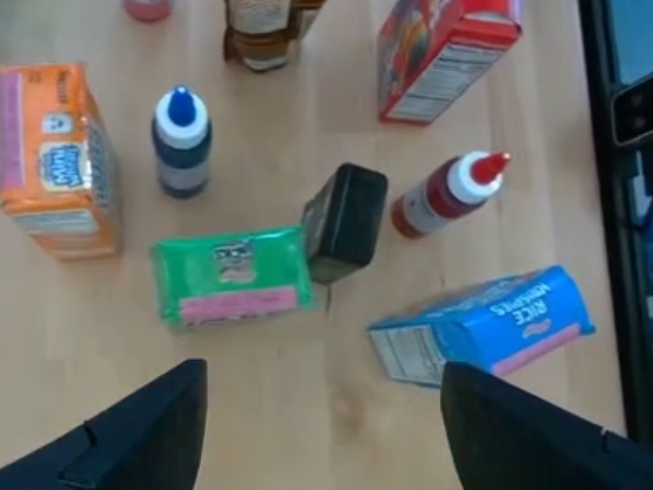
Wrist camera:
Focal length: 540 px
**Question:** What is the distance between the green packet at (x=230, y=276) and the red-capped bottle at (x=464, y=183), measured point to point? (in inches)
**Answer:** about 6.0 inches

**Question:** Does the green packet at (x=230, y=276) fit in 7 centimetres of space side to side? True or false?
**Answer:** true

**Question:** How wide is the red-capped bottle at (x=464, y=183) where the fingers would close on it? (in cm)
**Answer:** about 3.3 centimetres

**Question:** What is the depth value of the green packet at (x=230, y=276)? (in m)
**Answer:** about 0.243 metres

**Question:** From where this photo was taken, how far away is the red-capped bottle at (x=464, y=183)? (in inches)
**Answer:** about 12.0 inches

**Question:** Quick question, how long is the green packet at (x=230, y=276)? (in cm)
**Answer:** about 7.1 centimetres

